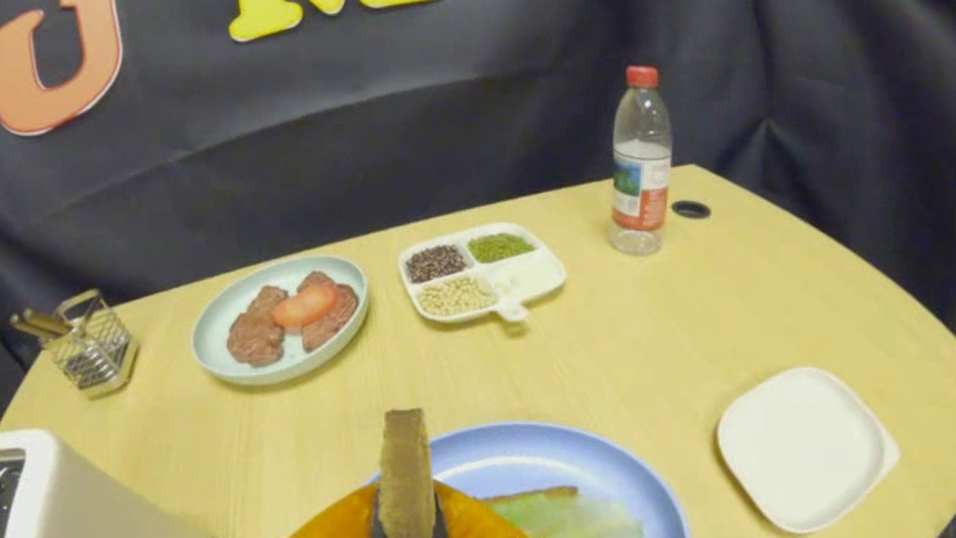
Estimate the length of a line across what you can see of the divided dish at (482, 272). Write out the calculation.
Actual size ≈ 16.6 cm
Edges: (410, 296), (559, 258)
Apparent size = √((559 - 410)² + (296 - 258)²) = 154 px
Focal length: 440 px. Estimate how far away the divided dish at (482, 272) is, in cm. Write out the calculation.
Depth = focal length · actual size / apparent size = 440 · 16.6 / 154 = 47.4 cm
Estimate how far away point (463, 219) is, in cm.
60.4
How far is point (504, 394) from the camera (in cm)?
32.6
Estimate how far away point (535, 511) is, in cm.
20.1
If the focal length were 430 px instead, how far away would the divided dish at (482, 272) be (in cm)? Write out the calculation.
Depth = focal length · actual size / apparent size = 430 · 16.6 / 154 = 46.4 cm
